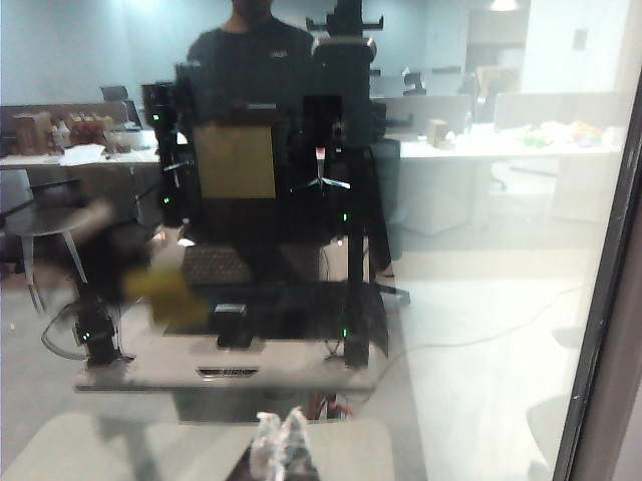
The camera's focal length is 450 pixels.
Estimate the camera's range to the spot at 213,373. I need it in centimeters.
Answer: 107.3 cm from the camera.
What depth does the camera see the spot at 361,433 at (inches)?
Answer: Depth: 36.7 in.
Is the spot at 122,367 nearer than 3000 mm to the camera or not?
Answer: yes
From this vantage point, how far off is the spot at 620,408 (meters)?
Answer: It's 0.316 m away.
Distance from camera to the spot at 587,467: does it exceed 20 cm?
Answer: yes
